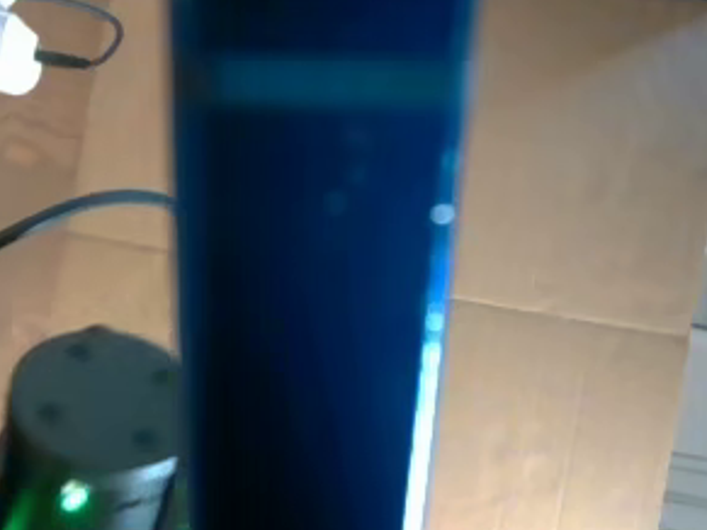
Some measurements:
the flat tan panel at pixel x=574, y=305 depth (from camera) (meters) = 1.000
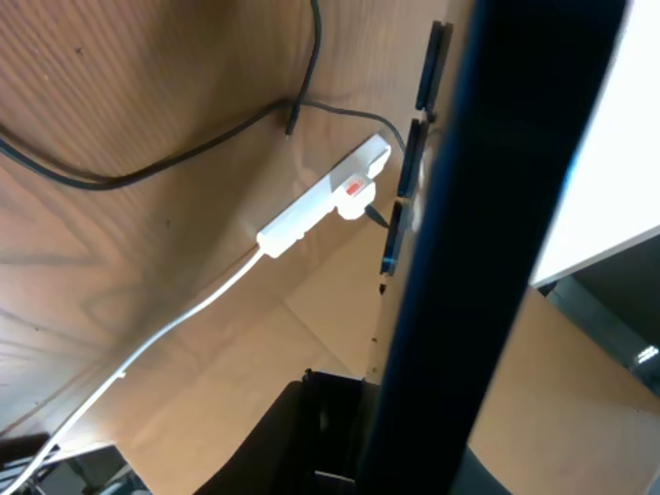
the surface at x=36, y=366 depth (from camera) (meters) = 0.387
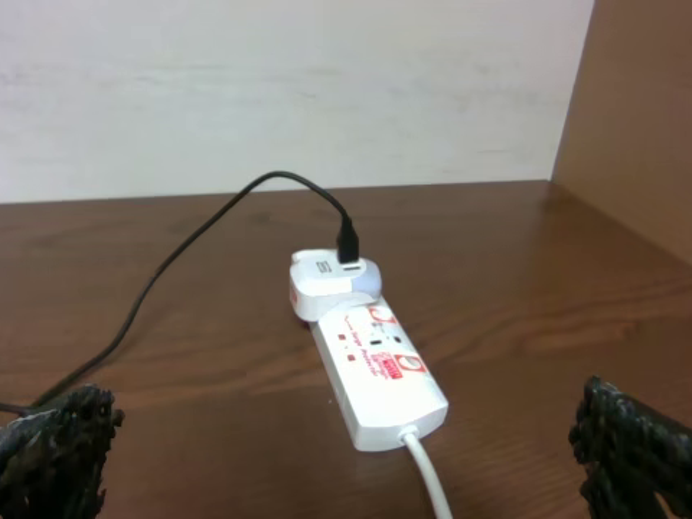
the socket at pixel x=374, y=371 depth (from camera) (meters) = 0.296
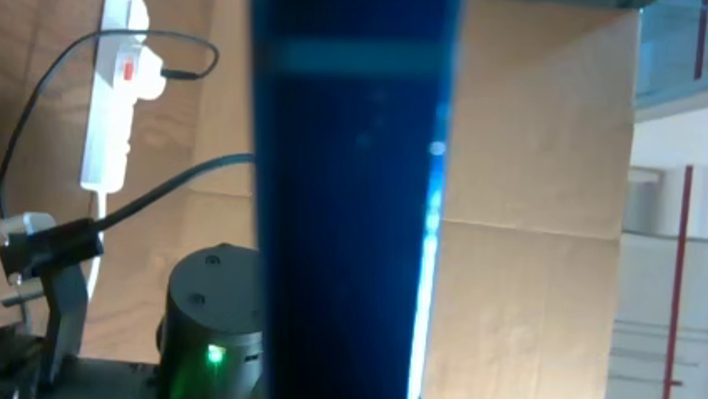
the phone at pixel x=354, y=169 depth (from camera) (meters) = 0.047
